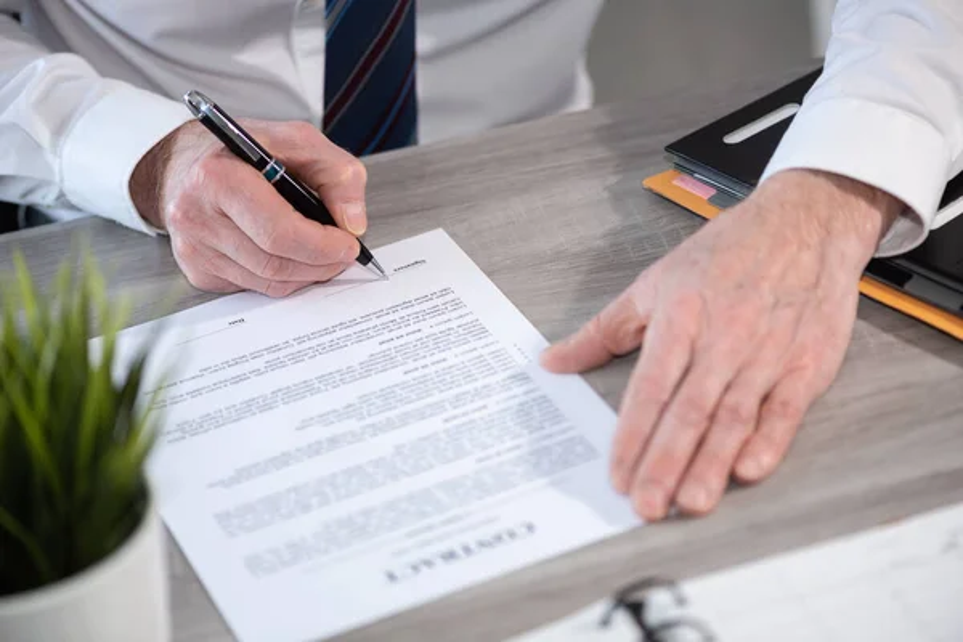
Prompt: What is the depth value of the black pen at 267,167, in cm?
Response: 78.5

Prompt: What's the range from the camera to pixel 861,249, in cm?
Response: 74.8

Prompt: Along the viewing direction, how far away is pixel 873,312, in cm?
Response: 75.0

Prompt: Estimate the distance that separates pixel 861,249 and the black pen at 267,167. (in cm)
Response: 27.1

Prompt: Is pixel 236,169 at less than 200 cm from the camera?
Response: yep

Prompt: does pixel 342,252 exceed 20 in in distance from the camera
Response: yep

